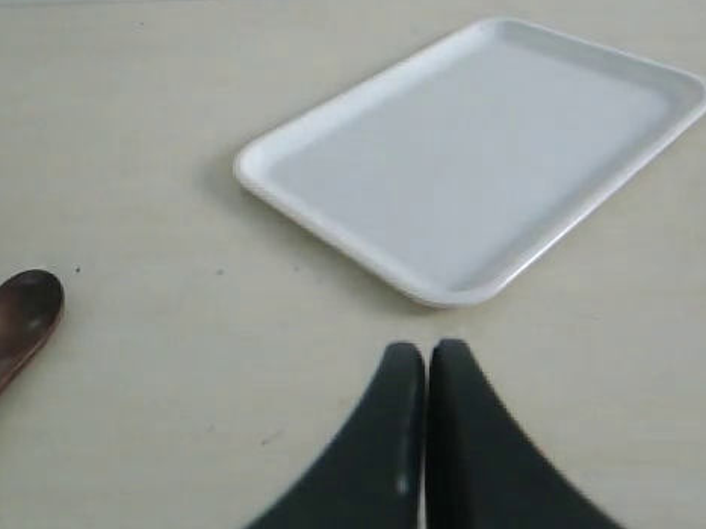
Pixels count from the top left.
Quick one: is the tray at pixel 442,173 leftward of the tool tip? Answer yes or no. no
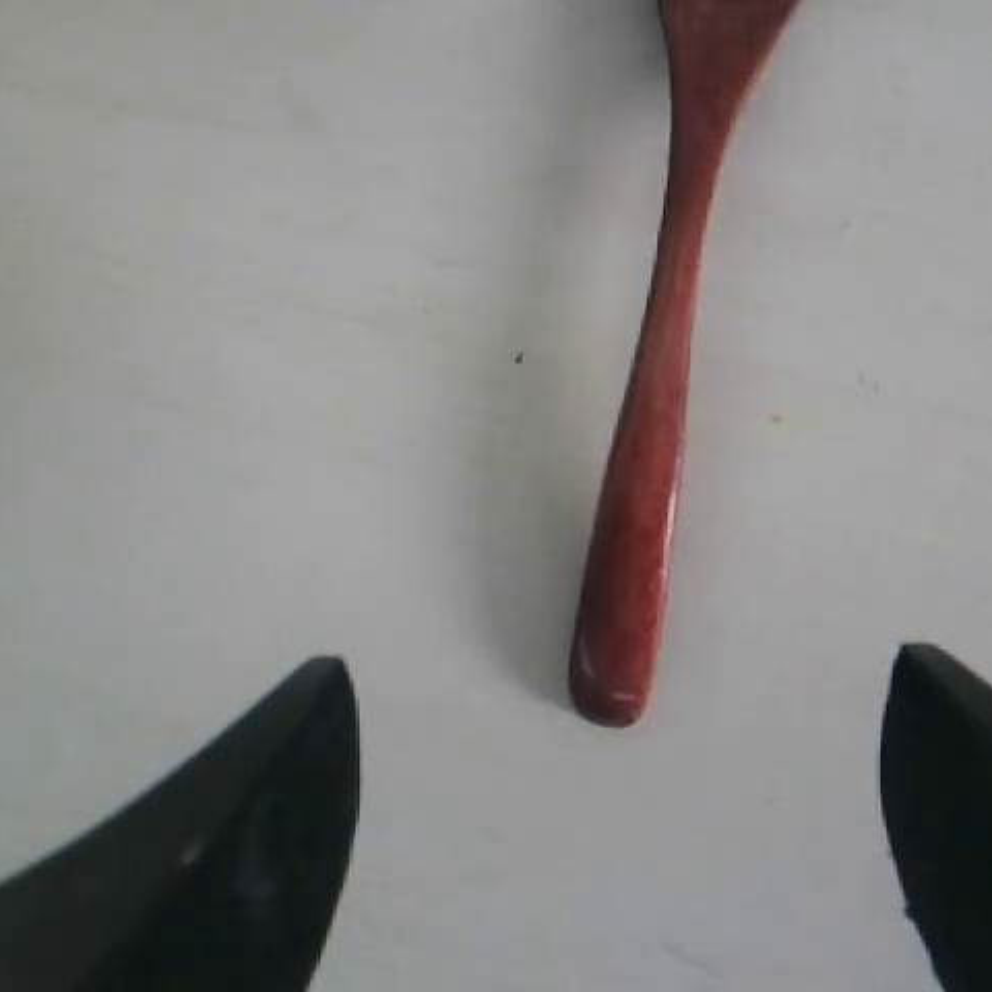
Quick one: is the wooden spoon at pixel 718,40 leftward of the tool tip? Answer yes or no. no
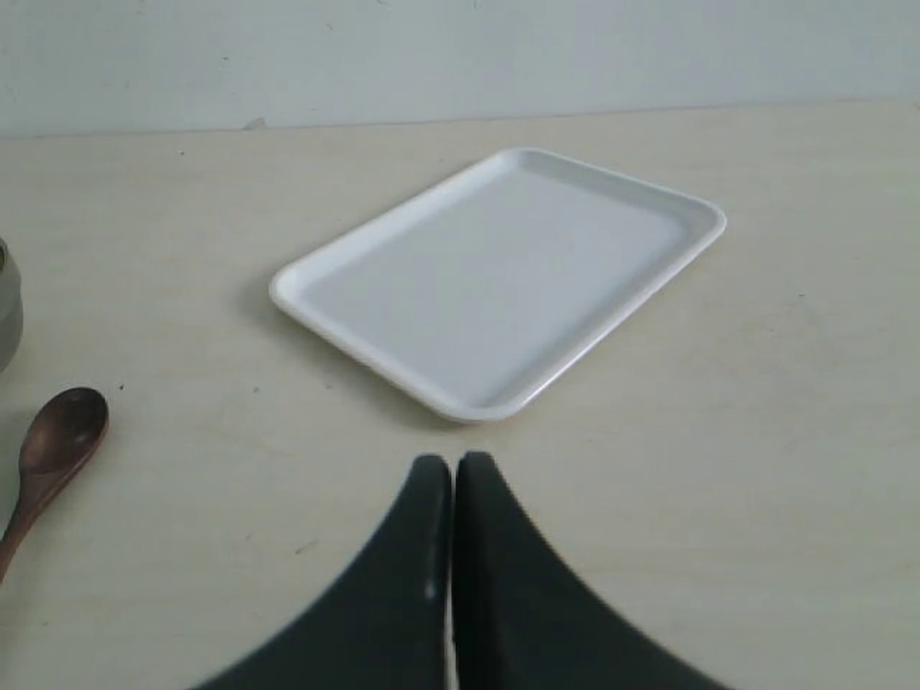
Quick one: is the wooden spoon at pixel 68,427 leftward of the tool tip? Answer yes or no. yes
